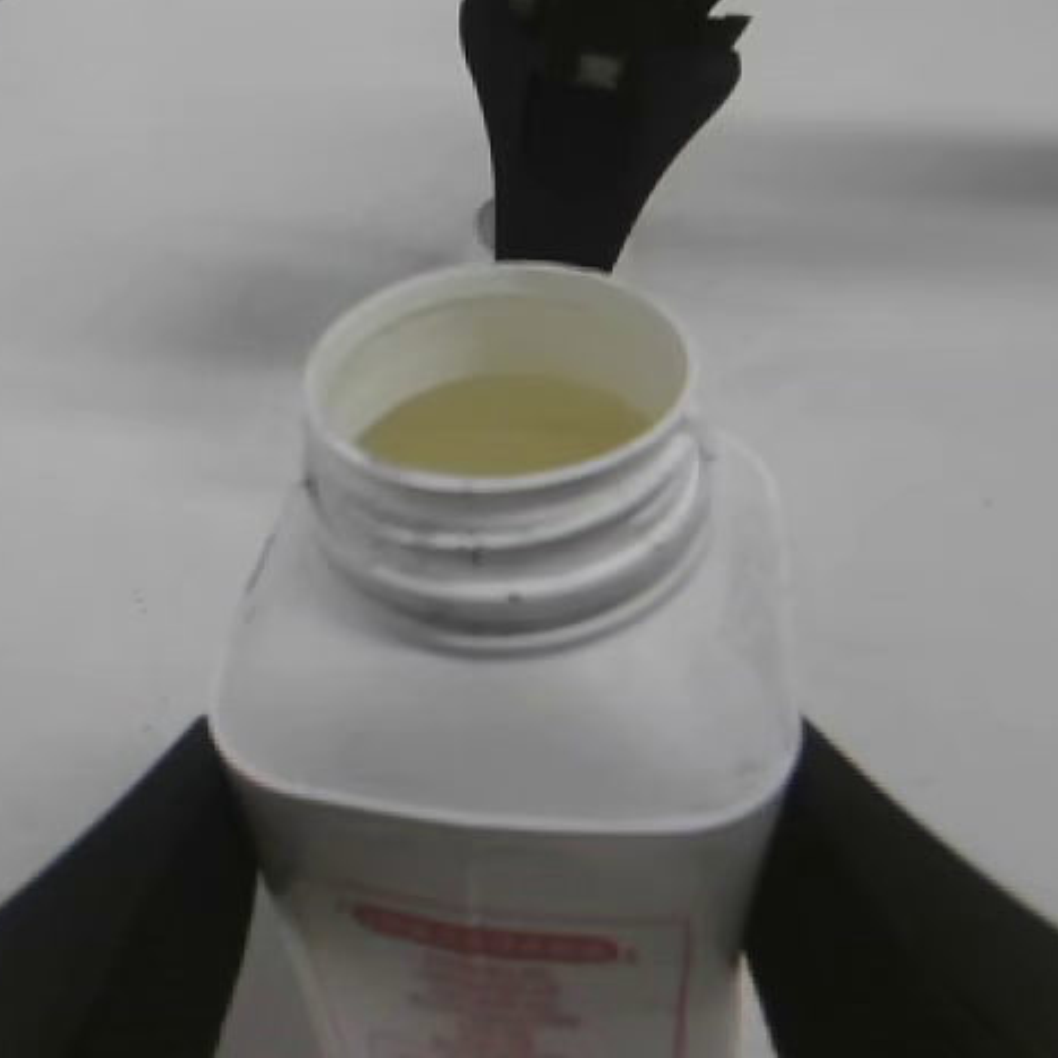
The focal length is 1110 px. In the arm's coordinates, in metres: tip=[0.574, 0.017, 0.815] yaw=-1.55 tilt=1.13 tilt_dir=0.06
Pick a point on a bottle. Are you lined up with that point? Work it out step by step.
Bottle: pixel (505, 720)
Where the gripper would land if lowered vertically: (497, 806)
Offset right in the picture: about 0.002 m
Offset up in the picture: about -0.004 m
Picture right, in the arm's axes = (cos(yaw), sin(yaw)) = (cos(-1.55), sin(-1.55)) = (0.021, -1.000)
Picture up, in the arm's axes = (-sin(yaw), cos(yaw)) = (1.000, 0.021)
Move = offset right * picture right + offset up * picture up = 0.002 * (0.021, -1.000) + (-0.004) * (1.000, 0.021) = (-0.004, -0.002) m
Goal = tip + move = (0.574, 0.017) + (-0.004, -0.002) = (0.570, 0.015) m
Distance to move = sqrt((-0.004)^2 + (-0.002)^2) = 0.004 m
Lined up (within 0.02 m)? 0.004 < 0.02, so yes
